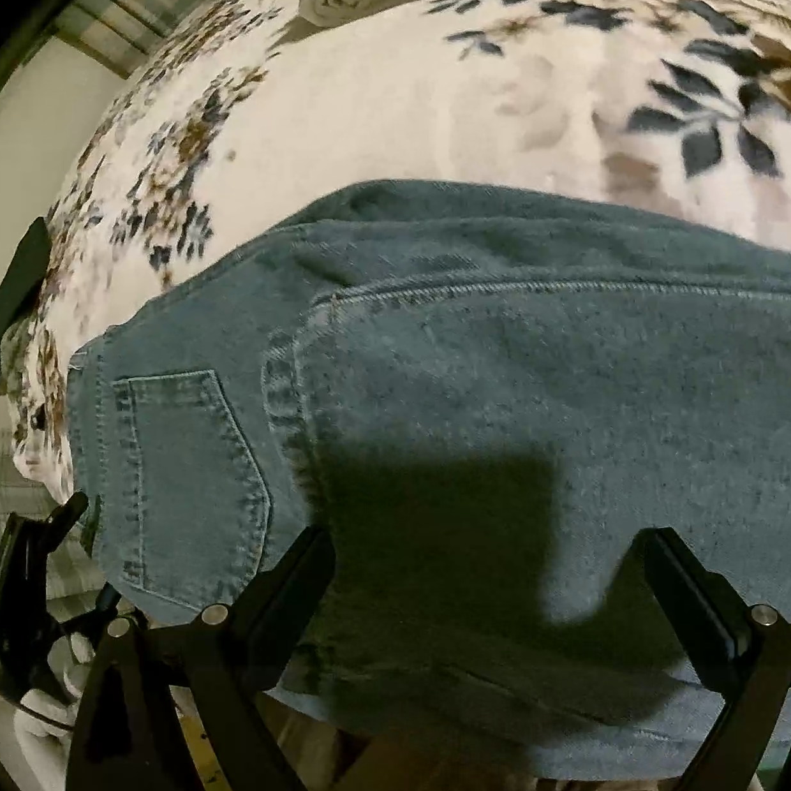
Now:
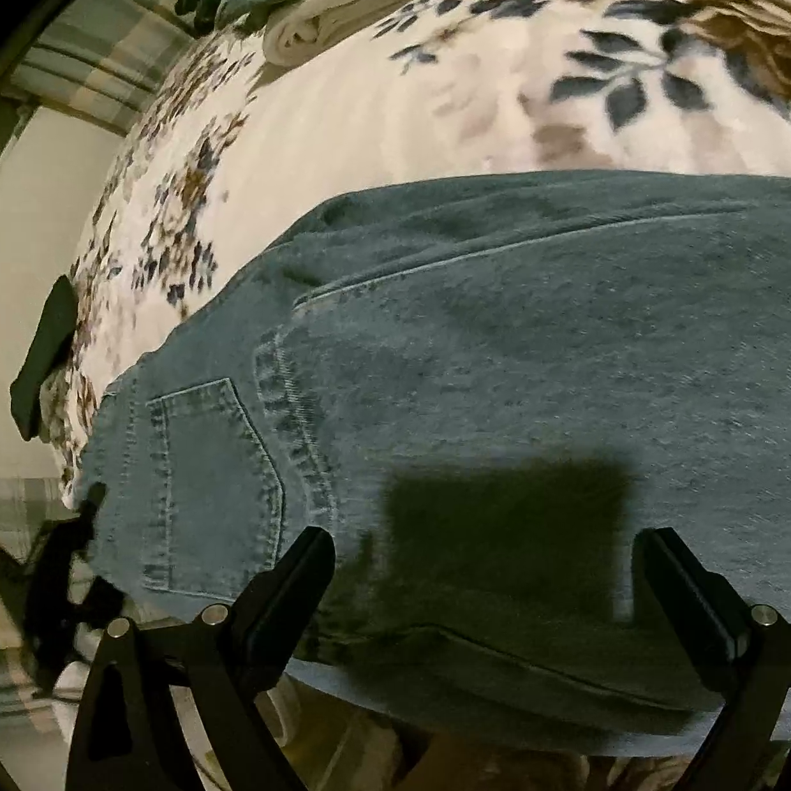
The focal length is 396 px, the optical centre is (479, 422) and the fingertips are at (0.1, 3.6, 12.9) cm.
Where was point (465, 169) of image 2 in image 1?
[525, 180]
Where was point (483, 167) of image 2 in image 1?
[544, 183]
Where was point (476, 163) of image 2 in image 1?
[537, 176]
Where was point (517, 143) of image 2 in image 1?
[585, 165]
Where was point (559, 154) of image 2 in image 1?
[628, 187]
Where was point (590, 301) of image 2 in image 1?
[658, 363]
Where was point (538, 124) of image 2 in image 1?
[609, 151]
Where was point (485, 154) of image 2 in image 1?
[548, 169]
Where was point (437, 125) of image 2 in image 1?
[496, 126]
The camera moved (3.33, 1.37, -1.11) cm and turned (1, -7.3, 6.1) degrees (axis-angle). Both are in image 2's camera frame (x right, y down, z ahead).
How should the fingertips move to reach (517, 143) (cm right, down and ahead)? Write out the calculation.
Match in image 1: (585, 165)
Lens distortion: too large to triangulate
Depth ≈ 14.3 cm
Right of the camera ≈ 1.7 cm
Down from the camera ≈ -12.4 cm
Offset = (right, down, depth) − fingertips = (1.7, -12.4, 14.3) − (0.1, 3.6, 12.9) = (1.6, -16.0, 1.4) cm
If I closed now, would that point be between the fingertips? no
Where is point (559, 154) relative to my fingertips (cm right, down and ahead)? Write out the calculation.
Match in image 1: (628, 187)
Lens distortion: too large to triangulate
Depth ≈ 13.7 cm
Right of the camera ≈ 3.4 cm
Down from the camera ≈ -11.4 cm
Offset = (right, down, depth) − fingertips = (3.4, -11.4, 13.7) − (0.1, 3.6, 12.9) = (3.3, -15.0, 0.8) cm
If I closed now, would that point be between the fingertips? no
